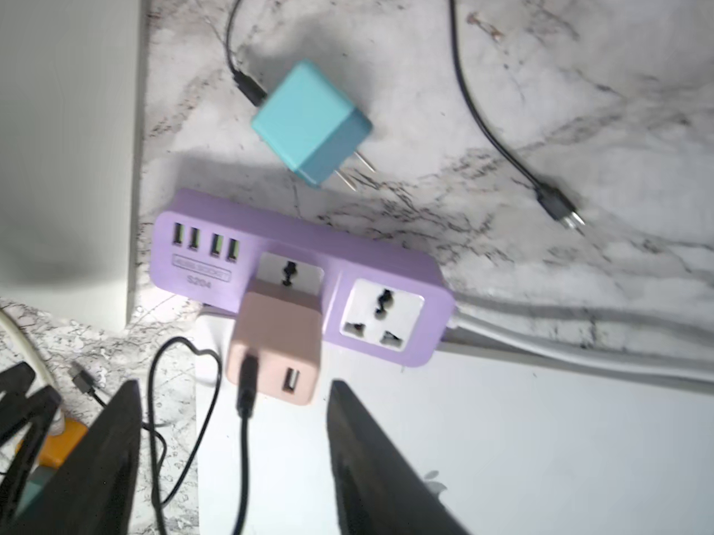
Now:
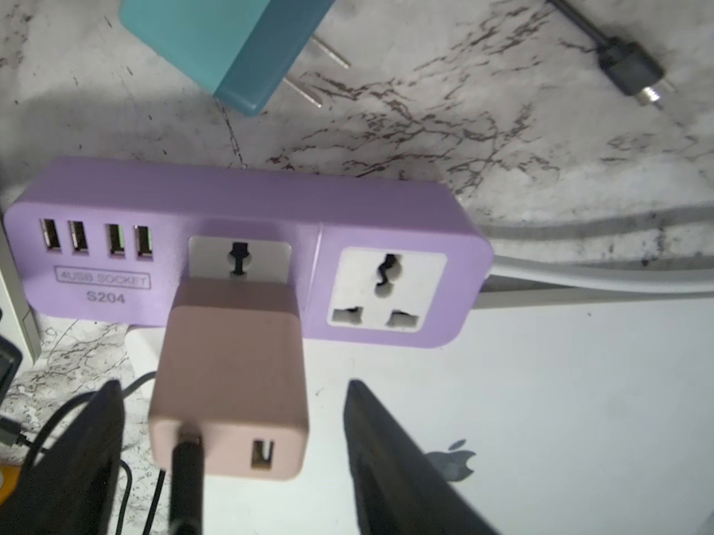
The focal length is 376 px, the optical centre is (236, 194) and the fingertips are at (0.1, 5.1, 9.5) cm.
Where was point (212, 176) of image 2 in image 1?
[279, 219]
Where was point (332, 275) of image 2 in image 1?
[347, 296]
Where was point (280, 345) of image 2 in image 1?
[310, 325]
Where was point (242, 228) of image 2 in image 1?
[295, 253]
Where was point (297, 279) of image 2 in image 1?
[324, 294]
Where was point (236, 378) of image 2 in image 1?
[281, 333]
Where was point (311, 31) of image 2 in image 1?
[353, 149]
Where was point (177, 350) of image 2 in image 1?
[248, 313]
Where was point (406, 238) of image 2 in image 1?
[399, 281]
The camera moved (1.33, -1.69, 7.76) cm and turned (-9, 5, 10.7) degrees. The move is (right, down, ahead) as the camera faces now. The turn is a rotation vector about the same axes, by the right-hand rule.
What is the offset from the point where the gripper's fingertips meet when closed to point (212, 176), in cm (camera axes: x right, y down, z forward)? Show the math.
Same point in image 1: (279, 219)
Lens distortion: small
Without the rotation = (279, 219) rotated by (9, -5, -10.7) degrees = (245, 155)
Parallax in x = 245 - 212 = 33 px
Pixels from centre = 245 - 236 = 9 px
Depth = (focal length * move right - pixels from centre * move ahead) / parallax = (376 * 1.33 - 9 * 7.76) / 33 = (500.08 - 69.84) / 33 = 430.24 / 33 = 13.0 cm
Right of the camera = (x - centre x) * depth / focal length = (212 - 236) * 13.0 / 376 = -0.8 cm
Down from the camera = (y - centre y) * depth / focal length = (176 - 194) * 13.0 / 376 = -0.6 cm
From the fingertips = (right, down, depth) - fingertips = (-0.8, -0.6, 13.0) - (0.1, 5.1, 9.5) = (-0.9, -5.7, 3.5) cm
Between the fingers? no
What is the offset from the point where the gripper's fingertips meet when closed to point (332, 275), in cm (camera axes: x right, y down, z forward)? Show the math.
Same point in image 1: (347, 296)
Lens distortion: small
Without the rotation = (347, 296) rotated by (9, -5, -10.7) degrees = (321, 215)
Parallax in y = 215 - 275 = -60 px
Pixels from centre = 215 - 194 = 21 px
Depth = (focal length * move down - pixels from centre * move ahead) / parallax = (376 * (-1.69) - 21 * 7.76) / (-60) = (-635.44 - 162.96) / (-60) = -798.4 / (-60) = 13.3 cm
Right of the camera: about 3.4 cm
Down from the camera: about 2.7 cm
From the fingertips = (right, down, depth) - fingertips = (3.4, 2.7, 13.3) - (0.1, 5.1, 9.5) = (3.3, -2.4, 3.8) cm
Between the fingers? no
